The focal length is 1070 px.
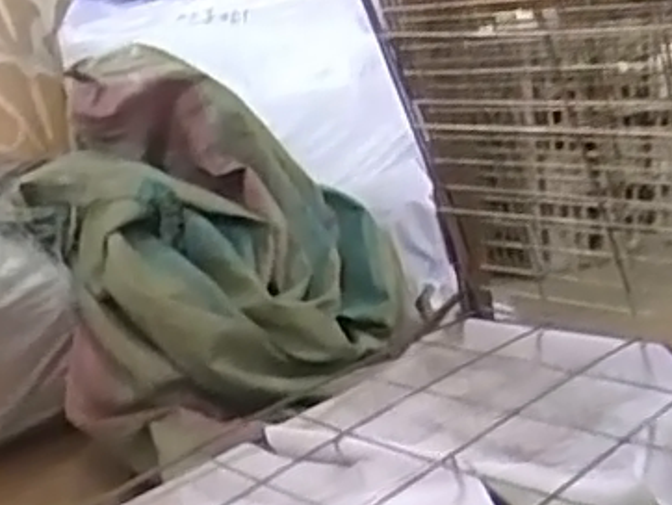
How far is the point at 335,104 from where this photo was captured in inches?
65.66

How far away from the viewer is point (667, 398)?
905mm

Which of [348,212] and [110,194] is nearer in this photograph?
[110,194]

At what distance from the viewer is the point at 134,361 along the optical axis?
1.215 m

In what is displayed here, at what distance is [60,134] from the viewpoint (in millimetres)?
2009

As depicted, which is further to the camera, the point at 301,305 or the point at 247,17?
the point at 247,17

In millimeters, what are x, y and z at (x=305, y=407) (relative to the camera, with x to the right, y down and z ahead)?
(-28, 141, 972)

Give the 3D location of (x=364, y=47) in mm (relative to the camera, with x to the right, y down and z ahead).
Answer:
(45, -320, 1676)

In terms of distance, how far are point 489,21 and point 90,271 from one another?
1.966ft

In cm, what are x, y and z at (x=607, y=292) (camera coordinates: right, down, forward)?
(25.5, 3.8, 100.9)

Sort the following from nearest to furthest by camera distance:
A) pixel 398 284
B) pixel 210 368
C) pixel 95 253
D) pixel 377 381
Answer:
pixel 377 381, pixel 210 368, pixel 95 253, pixel 398 284

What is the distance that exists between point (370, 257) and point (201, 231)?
9.51 inches

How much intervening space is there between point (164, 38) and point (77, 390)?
0.815 meters

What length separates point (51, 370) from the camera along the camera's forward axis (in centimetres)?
130.7

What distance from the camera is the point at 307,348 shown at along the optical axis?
1.235 metres

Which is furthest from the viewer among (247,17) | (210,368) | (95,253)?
(247,17)

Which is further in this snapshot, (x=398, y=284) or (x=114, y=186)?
(x=398, y=284)

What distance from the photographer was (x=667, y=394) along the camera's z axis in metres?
0.914

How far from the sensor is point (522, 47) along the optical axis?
896 millimetres

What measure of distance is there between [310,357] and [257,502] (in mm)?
398

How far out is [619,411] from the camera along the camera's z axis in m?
0.919

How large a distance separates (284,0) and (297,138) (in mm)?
266

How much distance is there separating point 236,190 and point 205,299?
20.7 cm
